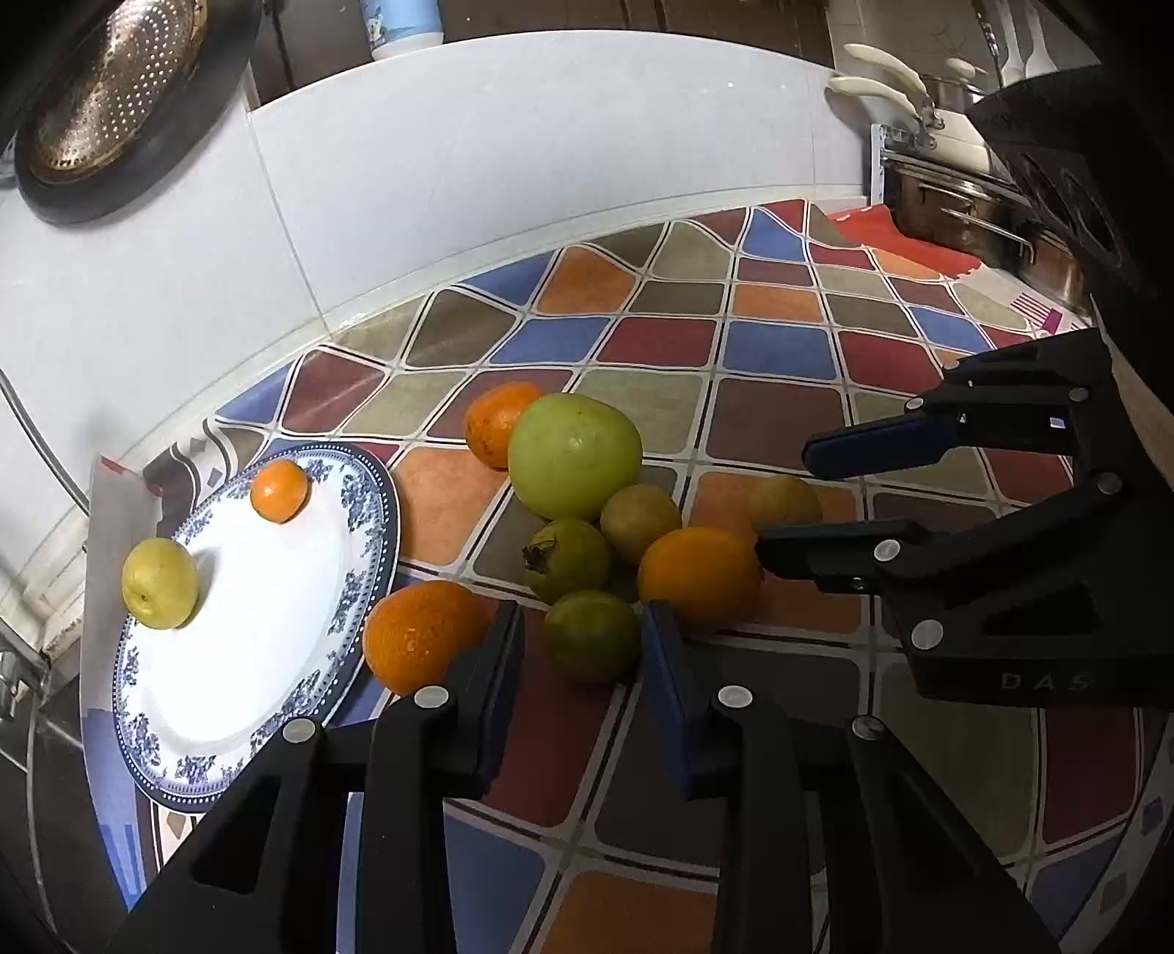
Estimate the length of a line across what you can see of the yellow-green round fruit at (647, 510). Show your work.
Physical size ≈ 2.6 cm
Edges: (610, 543), (668, 493)
Apparent size = √((668 - 610)² + (543 - 493)²) = 77 px
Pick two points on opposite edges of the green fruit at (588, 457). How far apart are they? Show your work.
Physical size ≈ 4.7 cm
Edges: (508, 453), (640, 460)
Apparent size = √((640 - 508)² + (460 - 453)²) = 132 px
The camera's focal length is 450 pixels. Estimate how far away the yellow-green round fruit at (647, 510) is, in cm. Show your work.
Distance = focal length × physical size / apparent size = 450 × 2.6 / 77 = 15.2 cm
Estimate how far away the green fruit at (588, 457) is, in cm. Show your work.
Distance = focal length × physical size / apparent size = 450 × 4.7 / 132 = 16.0 cm
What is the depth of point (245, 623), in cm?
16.6
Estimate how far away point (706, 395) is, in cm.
22.4
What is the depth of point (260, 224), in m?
0.22
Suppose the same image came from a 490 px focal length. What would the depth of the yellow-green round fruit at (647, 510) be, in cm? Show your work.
Distance = focal length × physical size / apparent size = 490 × 2.6 / 77 = 16.5 cm
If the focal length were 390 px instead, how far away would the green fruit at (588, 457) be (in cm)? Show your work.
Distance = focal length × physical size / apparent size = 390 × 4.7 / 132 = 13.9 cm
